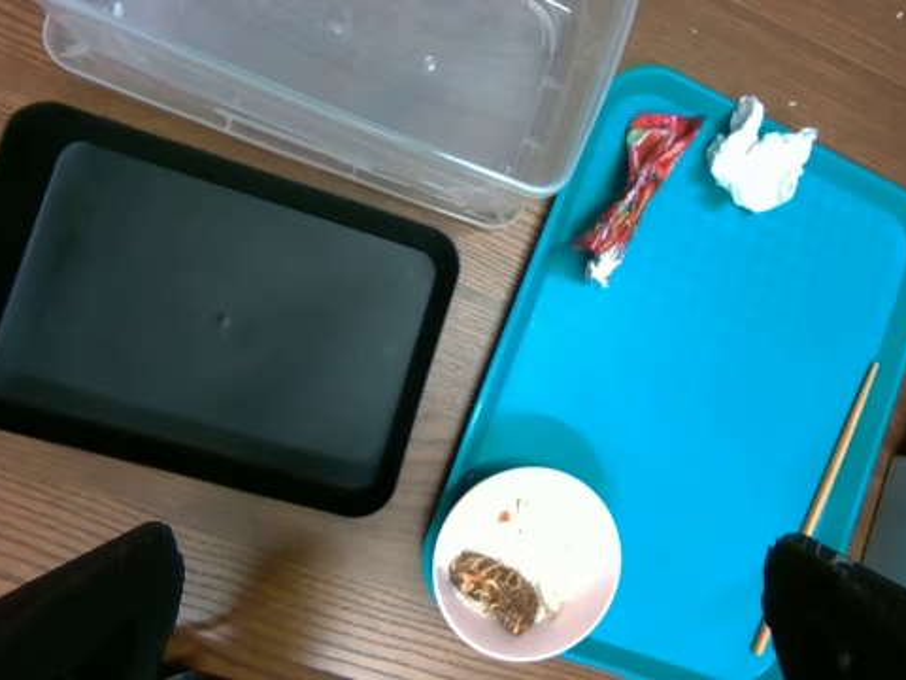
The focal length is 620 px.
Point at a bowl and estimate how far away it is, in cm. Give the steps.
Pixel: (535, 518)
Opposite edges: (433, 564), (620, 564)
Span in pixels = 620 − 433 = 187 px
Physical span ≈ 12.1 cm
Depth = focal length × physical span ÷ span in pixels = 620 × 12.1 ÷ 187 = 40.1 cm
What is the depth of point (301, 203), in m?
0.40
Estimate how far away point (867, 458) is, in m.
0.46
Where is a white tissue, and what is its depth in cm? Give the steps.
Pixel: (757, 167)
Opposite edges: (718, 136), (798, 179)
Span in pixels = √((798 − 718)² + (179 − 136)²) = 91 px
Physical span ≈ 6.6 cm
Depth = focal length × physical span ÷ span in pixels = 620 × 6.6 ÷ 91 = 45.0 cm
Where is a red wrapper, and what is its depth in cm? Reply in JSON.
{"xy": [659, 138], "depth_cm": 42.4}
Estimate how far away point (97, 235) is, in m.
0.38
